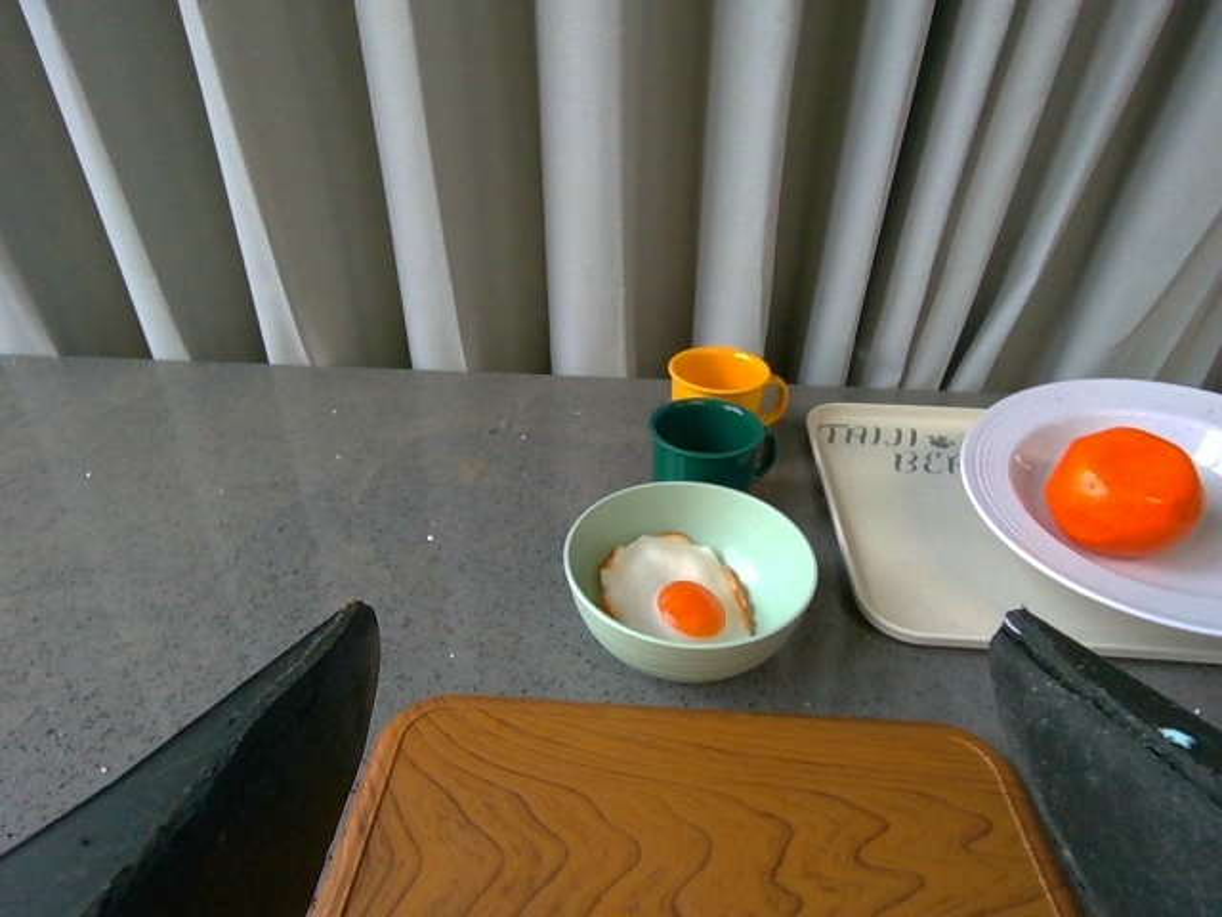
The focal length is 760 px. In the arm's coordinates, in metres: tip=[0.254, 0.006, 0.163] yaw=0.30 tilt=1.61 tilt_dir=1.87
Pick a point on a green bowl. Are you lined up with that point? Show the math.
Green bowl: pixel (753, 535)
Where the gripper would land, going straight down: below the image
Offset right in the image ~ 0.079 m
Offset up in the image ~ 0.294 m
Image right, in the arm's axes = (cos(yaw), sin(yaw)) = (cos(0.30), sin(0.30)) = (0.955, 0.296)
Image up, in the arm's axes = (-sin(yaw), cos(yaw)) = (-0.296, 0.955)
Move = offset right * image right + offset up * image up = 0.079 * (0.955, 0.296) + 0.294 * (-0.296, 0.955) = (-0.012, 0.304) m
Target = tip + move = (0.254, 0.006) + (-0.012, 0.304) = (0.242, 0.310) m
Length of the move = sqrt((-0.012)**2 + 0.304**2) = 0.304 m
Lined up (within 0.02 m)? 0.304 >= 0.02, so no
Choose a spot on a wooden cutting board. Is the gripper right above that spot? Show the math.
Wooden cutting board: pixel (499, 807)
Where the gripper would land, going straight down: below the image
Offset right in the image ~ -0.049 m
Offset up in the image ~ 0.139 m
Image right, in the arm's axes = (cos(yaw), sin(yaw)) = (cos(0.30), sin(0.30)) = (0.955, 0.296)
Image up, in the arm's axes = (-sin(yaw), cos(yaw)) = (-0.296, 0.955)
Move = offset right * image right + offset up * image up = -0.049 * (0.955, 0.296) + 0.139 * (-0.296, 0.955) = (-0.088, 0.118) m
Target = tip + move = (0.254, 0.006) + (-0.088, 0.118) = (0.166, 0.124) m
Length of the move = sqrt((-0.088)**2 + 0.118**2) = 0.147 m
Lined up (within 0.02 m)? 0.147 >= 0.02, so no
